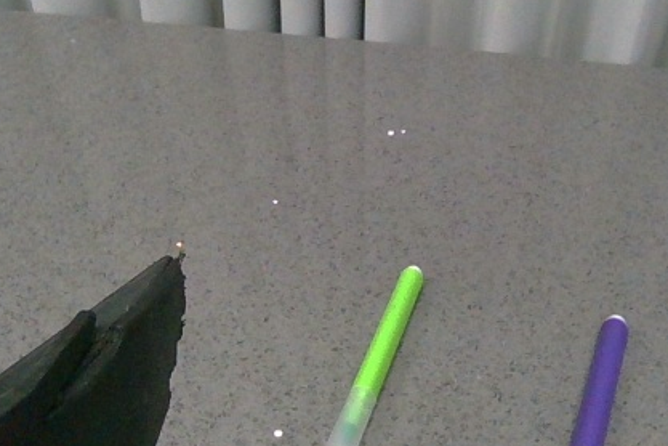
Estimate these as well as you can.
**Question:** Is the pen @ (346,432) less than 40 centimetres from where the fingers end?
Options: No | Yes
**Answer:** Yes

